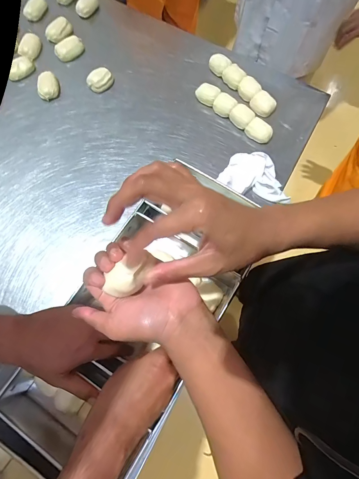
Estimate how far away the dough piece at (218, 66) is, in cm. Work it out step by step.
Opposite edges: (225, 55), (211, 72)
Real span: about 5.0 cm
Span in the image = sqrt((225 - 211)^2 + (72 - 55)^2) = 22 px
Focal length: about 290 px
Depth = focal length * real span / span in the image = 290 * 5.0 / 22 = 65.9 cm
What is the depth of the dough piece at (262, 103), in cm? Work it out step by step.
Opposite edges: (254, 95), (272, 113)
Real span: about 5.7 cm
Span in the image = sqrt((272 - 254)^2 + (113 - 95)^2) = 25 px
Depth = focal length * real span / span in the image = 290 * 5.7 / 25 = 66.1 cm
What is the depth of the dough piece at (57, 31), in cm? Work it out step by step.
Opposite edges: (46, 37), (70, 22)
Real span: about 6.9 cm
Span in the image = sqrt((70 - 46)^2 + (37 - 22)^2) = 28 px
Depth = focal length * real span / span in the image = 290 * 6.9 / 28 = 71.5 cm
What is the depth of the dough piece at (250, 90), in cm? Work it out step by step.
Opposite edges: (256, 80), (240, 97)
Real span: about 5.3 cm
Span in the image = sqrt((256 - 240)^2 + (97 - 80)^2) = 23 px
Depth = focal length * real span / span in the image = 290 * 5.3 / 23 = 66.8 cm
